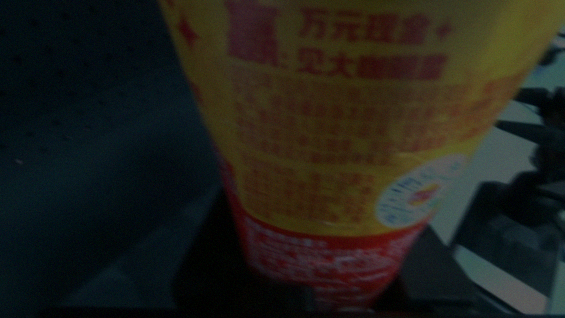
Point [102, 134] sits 35.6 cm from the camera.
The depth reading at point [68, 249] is 26.8 cm.
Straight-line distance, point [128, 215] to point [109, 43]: 18.1 cm.
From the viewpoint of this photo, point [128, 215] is 30.5 cm away.
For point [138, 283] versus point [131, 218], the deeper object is point [131, 218].
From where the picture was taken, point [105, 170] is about 33.4 cm away.
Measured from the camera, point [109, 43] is 29.7 cm away.
